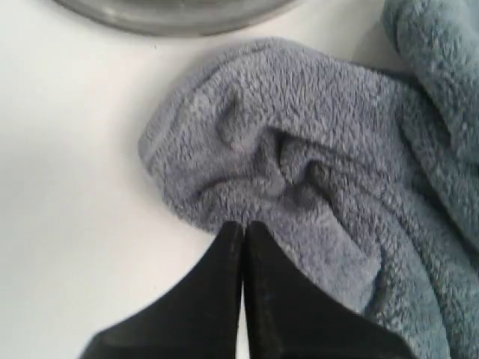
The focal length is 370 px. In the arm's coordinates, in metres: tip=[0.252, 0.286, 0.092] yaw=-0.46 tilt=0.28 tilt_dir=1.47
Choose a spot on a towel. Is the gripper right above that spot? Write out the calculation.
Towel: at (292, 120)
Where the gripper would land: (255, 205)
Offset right in the picture ≈ 0.018 m
Offset up in the picture ≈ 0.050 m
Picture right, in the arm's axes = (cos(yaw), sin(yaw)) = (cos(-0.46), sin(-0.46)) = (0.896, -0.444)
Picture up, in the arm's axes = (-sin(yaw), cos(yaw)) = (0.444, 0.896)
Move = offset right × picture right + offset up × picture up = 0.018 × (0.896, -0.444) + 0.050 × (0.444, 0.896) = (0.038, 0.037) m
New position = tip + move = (0.252, 0.286) + (0.038, 0.037) = (0.290, 0.323) m
Length of the move = √(0.038² + 0.037²) = 0.053 m
Lined up (within 0.02 m)? 0.053 ≥ 0.02, so no
